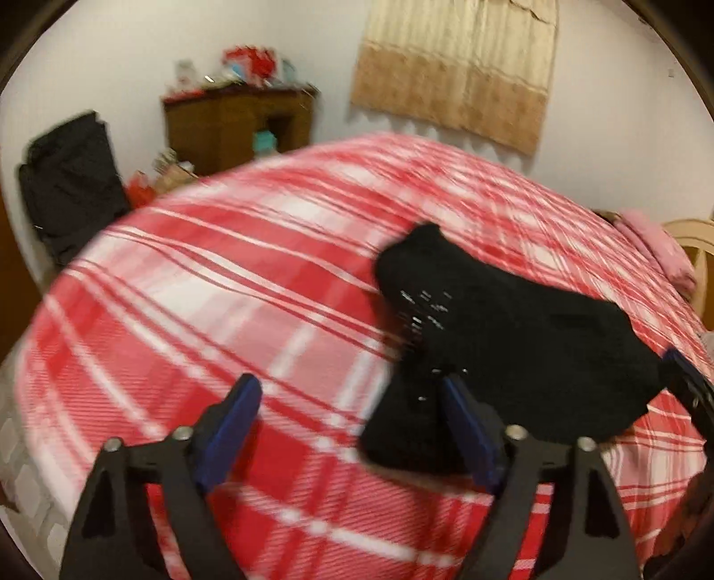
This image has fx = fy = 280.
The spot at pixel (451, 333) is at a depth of 0.13m.
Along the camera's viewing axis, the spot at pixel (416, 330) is 0.13m out.
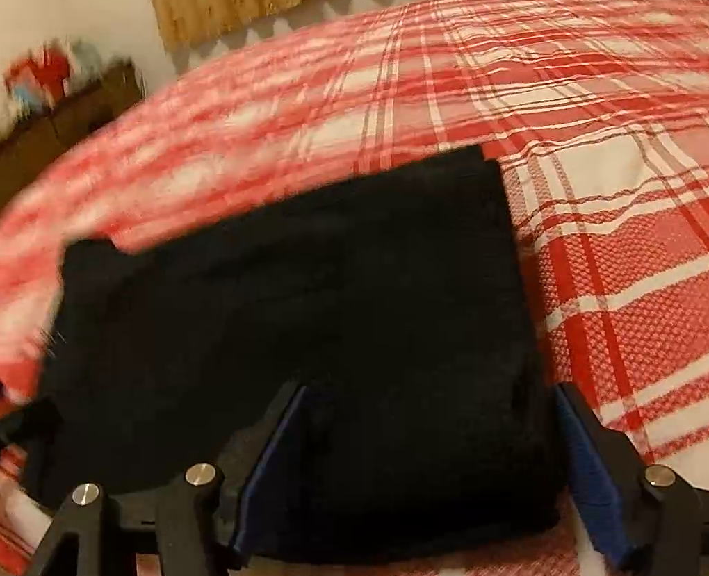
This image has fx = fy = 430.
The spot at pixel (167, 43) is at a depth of 2.02m.
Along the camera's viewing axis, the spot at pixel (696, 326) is 0.10m out.
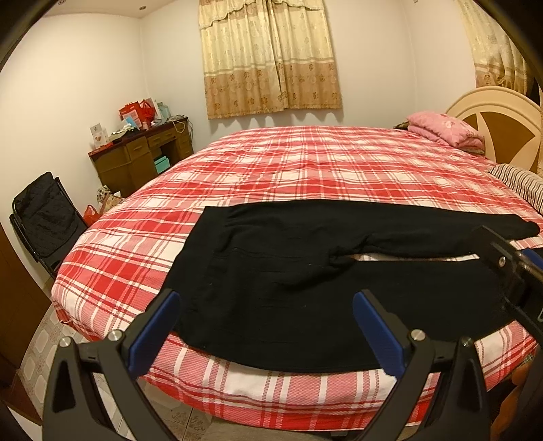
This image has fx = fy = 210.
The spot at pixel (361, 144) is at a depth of 0.79m.
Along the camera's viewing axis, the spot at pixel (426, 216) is 0.31m out.
